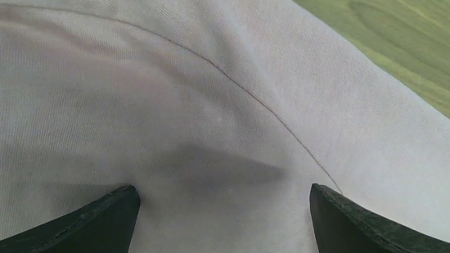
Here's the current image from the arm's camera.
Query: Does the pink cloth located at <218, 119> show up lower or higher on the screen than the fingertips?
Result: Higher
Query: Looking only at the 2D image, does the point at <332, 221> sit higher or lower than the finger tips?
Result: Lower
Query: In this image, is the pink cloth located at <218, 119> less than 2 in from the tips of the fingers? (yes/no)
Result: Yes
